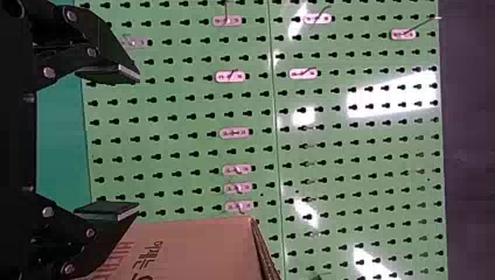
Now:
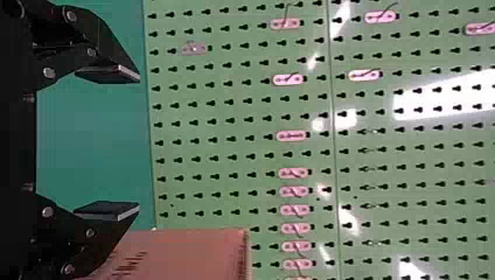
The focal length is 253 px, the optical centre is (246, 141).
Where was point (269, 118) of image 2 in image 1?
[212, 115]
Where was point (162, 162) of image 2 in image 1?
[100, 162]
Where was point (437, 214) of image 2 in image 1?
[369, 204]
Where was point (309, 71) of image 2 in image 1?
[252, 69]
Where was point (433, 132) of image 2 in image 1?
[366, 128]
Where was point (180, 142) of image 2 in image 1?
[119, 141]
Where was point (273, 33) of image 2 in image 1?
[215, 29]
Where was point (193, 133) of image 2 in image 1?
[133, 131]
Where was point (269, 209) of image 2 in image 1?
[213, 206]
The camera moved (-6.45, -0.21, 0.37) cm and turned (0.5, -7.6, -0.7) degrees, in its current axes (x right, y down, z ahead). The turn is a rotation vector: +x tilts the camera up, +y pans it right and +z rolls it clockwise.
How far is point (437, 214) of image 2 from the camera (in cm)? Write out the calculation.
In image 1: (369, 204)
Lens distortion: small
Without the rotation = (369, 204) rotated by (-0.5, 7.6, 0.7) degrees = (413, 213)
Shift in x = 413 - 437 = -24 px
Pixels from centre = 413 - 246 = 167 px
Depth = (focal length * move right - pixels from centre * move ahead) / shift = (253 * (-6.45) - 167 * 0.37) / (-24) = (-1631.85 - 61.79) / (-24) = -1693.64 / (-24) = 70.6 cm
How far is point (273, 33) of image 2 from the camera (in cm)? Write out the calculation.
In image 1: (215, 29)
Lens distortion: small
Without the rotation = (215, 29) rotated by (-0.5, 7.6, 0.7) degrees = (250, 32)
Shift in x = 250 - 273 = -23 px
Pixels from centre = 250 - 246 = 4 px
Depth = (focal length * move right - pixels from centre * move ahead) / shift = (253 * (-6.45) - 4 * 0.37) / (-23) = (-1631.85 - 1.48) / (-23) = -1633.33 / (-23) = 71.0 cm
